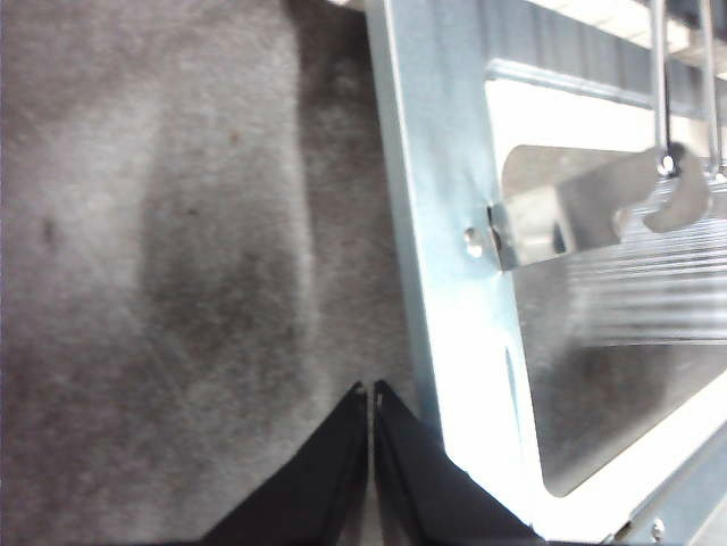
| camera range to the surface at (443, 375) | 10 cm |
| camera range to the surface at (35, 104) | 10 cm |
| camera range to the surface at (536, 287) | 20 cm |
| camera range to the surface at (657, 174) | 12 cm |
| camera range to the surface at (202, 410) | 12 cm |
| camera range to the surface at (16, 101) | 10 cm |
